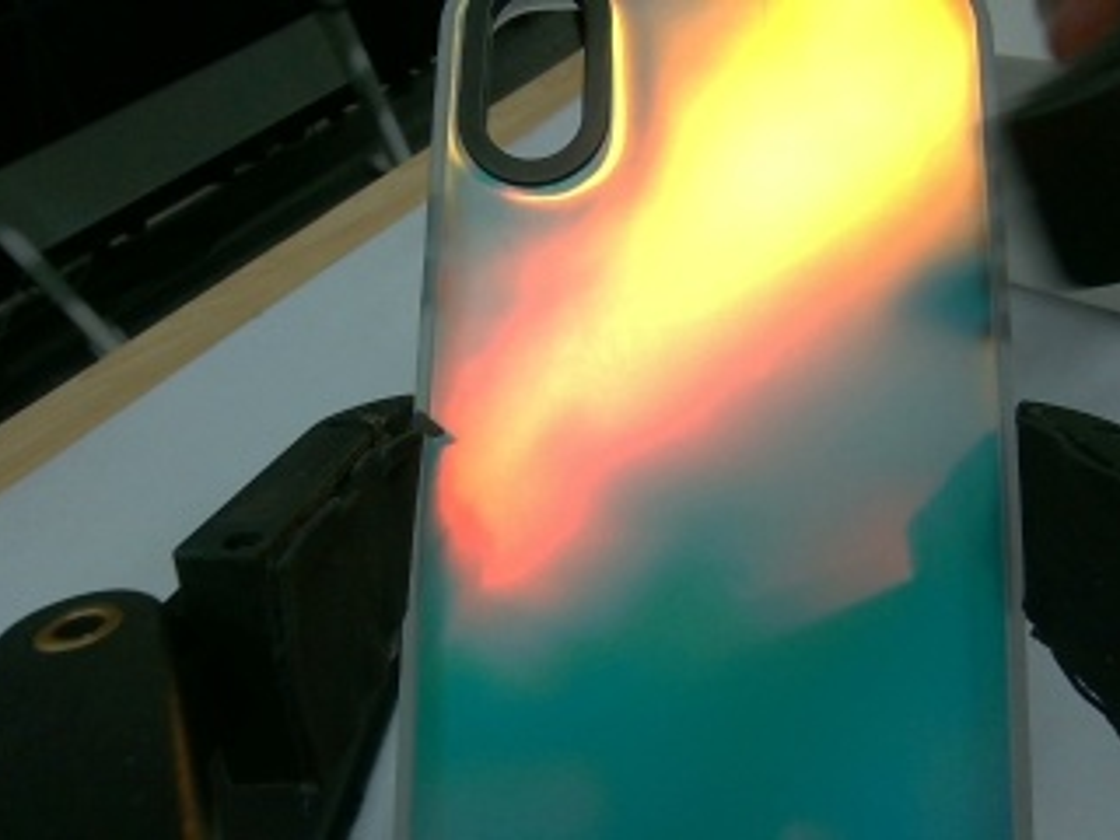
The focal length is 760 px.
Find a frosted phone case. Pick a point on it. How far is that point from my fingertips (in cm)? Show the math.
Where the fingertips would meet: pixel (705, 472), depth ≈ 11.4 cm
Frosted phone case: pixel (705, 666), depth ≈ 8.0 cm
Forward = object depth - fingertip depth = 8.0 - 11.4 = -3.4 cm
Right of the fingertips ≈ -0.3 cm
Down from the fingertips ≈ 1.8 cm
Total distance = sqrt(forward^2 + right^2 + down^2) = sqrt((-3.4)^2 + (-0.3)^2 + 1.8^2) = 3.9 cm
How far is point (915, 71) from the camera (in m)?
0.091
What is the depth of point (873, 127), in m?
0.090
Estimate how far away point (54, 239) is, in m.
1.413
